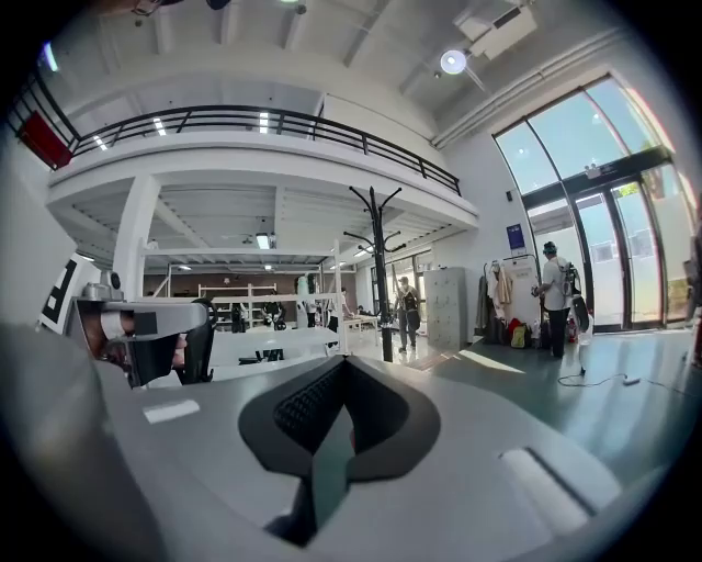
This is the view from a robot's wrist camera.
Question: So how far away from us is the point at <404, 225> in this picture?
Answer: 3.49 m

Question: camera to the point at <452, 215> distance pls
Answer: 2.52 m

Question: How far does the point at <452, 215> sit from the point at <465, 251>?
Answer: 1.13 m

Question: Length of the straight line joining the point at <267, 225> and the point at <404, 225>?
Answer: 2.88 m

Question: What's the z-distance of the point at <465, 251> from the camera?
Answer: 3.19 m

